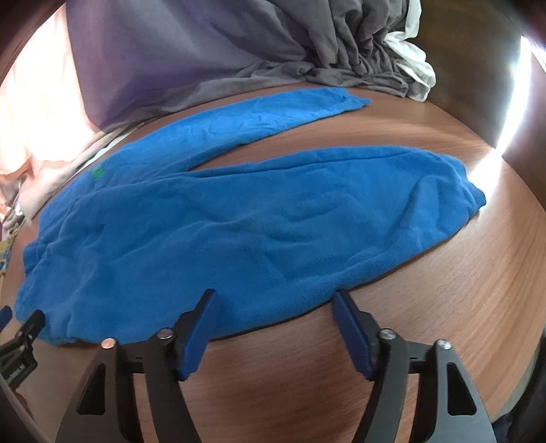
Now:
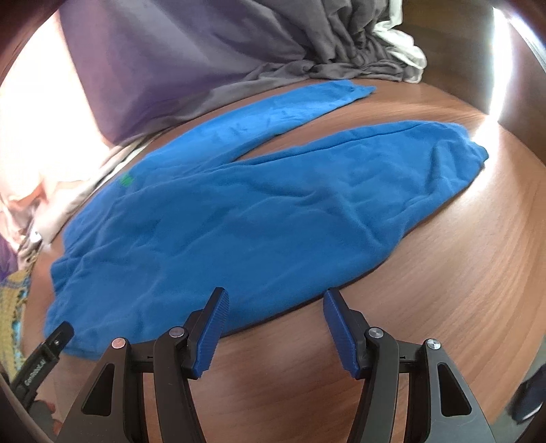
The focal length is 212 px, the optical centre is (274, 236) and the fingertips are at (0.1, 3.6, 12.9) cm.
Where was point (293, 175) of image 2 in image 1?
[234, 199]
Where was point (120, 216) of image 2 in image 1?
[74, 214]
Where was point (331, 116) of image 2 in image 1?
[308, 128]
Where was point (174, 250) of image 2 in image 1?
[113, 257]
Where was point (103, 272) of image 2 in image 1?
[61, 265]
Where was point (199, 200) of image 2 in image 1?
[139, 213]
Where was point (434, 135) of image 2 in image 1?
[423, 167]
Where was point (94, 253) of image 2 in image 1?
[54, 244]
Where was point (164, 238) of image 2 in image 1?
[106, 243]
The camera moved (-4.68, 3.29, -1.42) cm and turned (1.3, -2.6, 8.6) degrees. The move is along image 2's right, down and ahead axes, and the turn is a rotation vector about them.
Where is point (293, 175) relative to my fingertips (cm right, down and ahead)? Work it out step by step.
Match in image 1: (234, 199)
Lens distortion: small
With the camera's turn undone = (234, 199) rotated by (-1.3, 2.6, -8.6) degrees = (239, 210)
Disparity in x = 239 - 293 = -54 px
Pixels from centre = 239 - 274 = -35 px
Depth = (focal length × move right - pixels from centre × move ahead) / disparity = (212 × (-4.68) - (-35) × (-1.42)) / (-54) = (-992.16 - 49.7) / (-54) = -1041.86 / (-54) = 19.3 cm
Right of the camera ≈ 1.9 cm
Down from the camera ≈ -5.7 cm
Offset = (right, down, depth) - fingertips = (1.9, -5.7, 19.3) - (0.1, 3.6, 12.9) = (1.8, -9.3, 6.4) cm
Would closing now pinch that exact spot? no
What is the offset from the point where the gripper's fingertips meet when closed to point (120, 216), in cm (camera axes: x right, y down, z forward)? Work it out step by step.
Match in image 1: (74, 214)
Lens distortion: too large to triangulate
Depth by eye ≈ 18.2 cm
Right of the camera ≈ -16.5 cm
Down from the camera ≈ -2.2 cm
Offset = (right, down, depth) - fingertips = (-16.5, -2.2, 18.2) - (0.1, 3.6, 12.9) = (-16.6, -5.8, 5.3) cm
Would closing now pinch that exact spot? no
